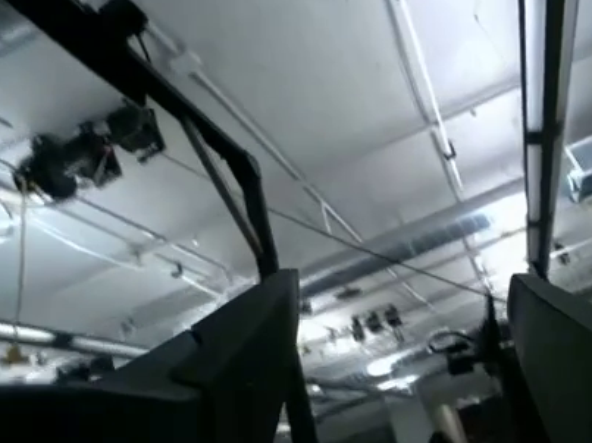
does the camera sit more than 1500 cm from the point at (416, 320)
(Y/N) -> N
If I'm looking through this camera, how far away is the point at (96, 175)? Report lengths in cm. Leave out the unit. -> 260.7
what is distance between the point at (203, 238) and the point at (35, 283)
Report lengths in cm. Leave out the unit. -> 121.2
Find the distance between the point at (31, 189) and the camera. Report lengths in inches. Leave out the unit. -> 103.5
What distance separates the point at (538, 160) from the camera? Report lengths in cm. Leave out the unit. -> 244.6
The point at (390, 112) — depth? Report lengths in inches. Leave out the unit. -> 121.9
